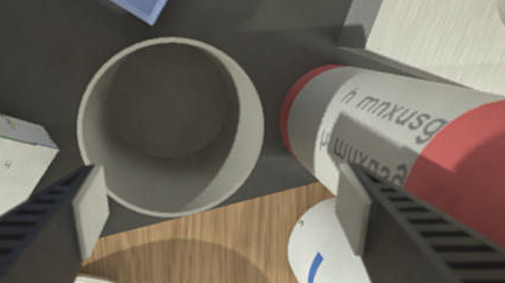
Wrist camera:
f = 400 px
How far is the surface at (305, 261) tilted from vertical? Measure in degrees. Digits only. 0
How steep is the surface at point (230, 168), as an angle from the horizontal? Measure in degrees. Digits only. 89
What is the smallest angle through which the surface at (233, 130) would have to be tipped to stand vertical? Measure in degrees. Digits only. 1
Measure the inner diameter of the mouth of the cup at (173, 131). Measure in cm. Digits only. 6.7
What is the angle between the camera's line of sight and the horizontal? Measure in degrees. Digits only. 70
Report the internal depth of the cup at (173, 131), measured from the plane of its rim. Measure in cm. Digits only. 6.7
